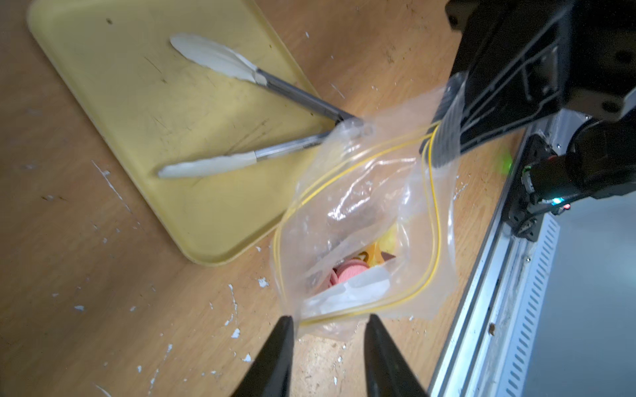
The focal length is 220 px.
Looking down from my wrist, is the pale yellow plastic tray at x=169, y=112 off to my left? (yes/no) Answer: yes
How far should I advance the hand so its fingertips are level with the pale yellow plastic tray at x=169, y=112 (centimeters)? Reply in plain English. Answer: Measured along the approach axis, the fingertips are short of the pale yellow plastic tray at x=169, y=112 by 19.4 centimeters.
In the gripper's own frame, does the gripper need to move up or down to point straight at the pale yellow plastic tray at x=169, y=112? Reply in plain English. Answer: To aim directly at the pale yellow plastic tray at x=169, y=112, the end effector must shift, in its own frame, up.
